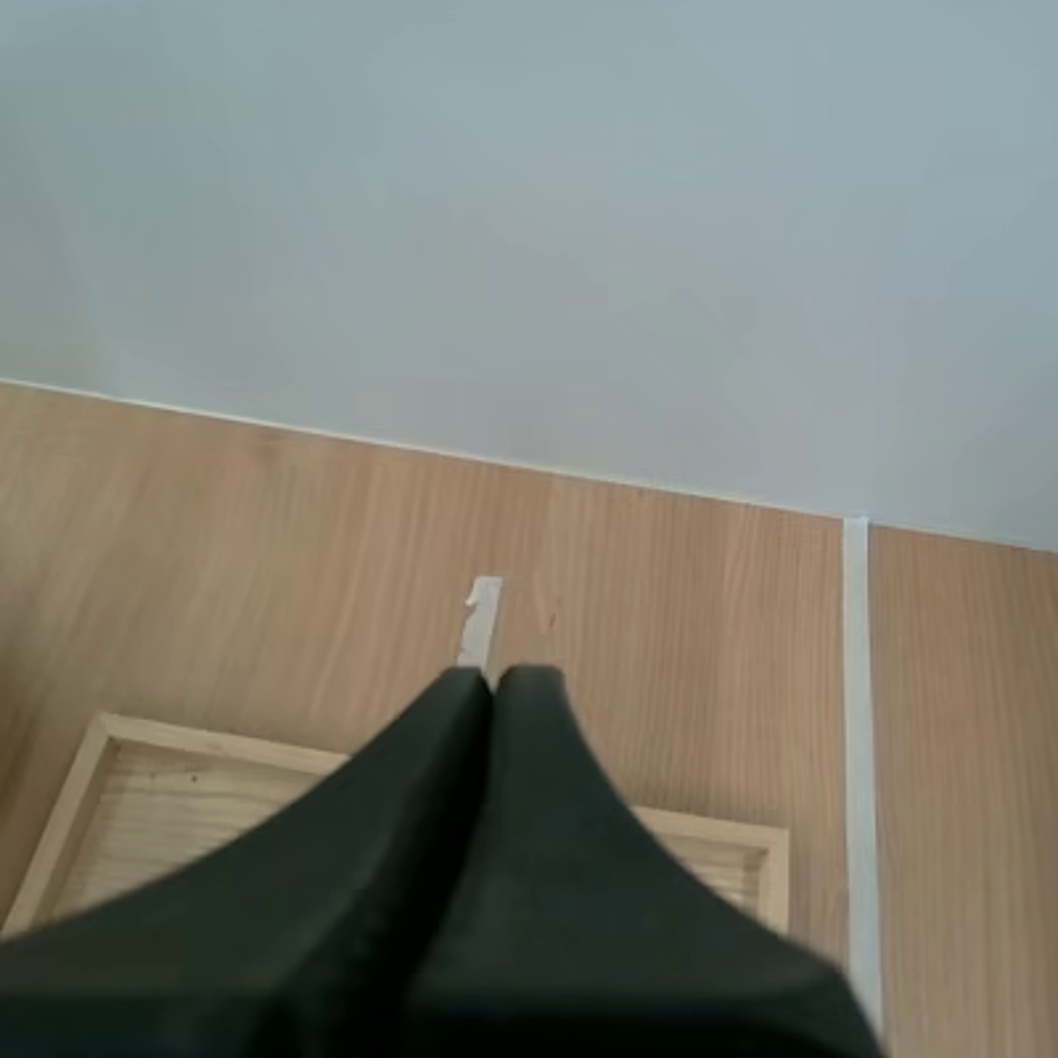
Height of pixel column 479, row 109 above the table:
20.1 centimeters.
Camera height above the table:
41.0 centimeters.
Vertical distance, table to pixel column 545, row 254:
14.3 centimeters.
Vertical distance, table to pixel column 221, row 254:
11.5 centimeters.
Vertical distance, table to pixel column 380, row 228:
14.3 centimeters.
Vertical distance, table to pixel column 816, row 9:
25.3 centimeters.
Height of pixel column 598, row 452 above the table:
2.0 centimeters.
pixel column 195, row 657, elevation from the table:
0.0 centimeters.
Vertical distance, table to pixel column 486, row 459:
0.0 centimeters.
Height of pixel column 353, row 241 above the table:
13.3 centimeters.
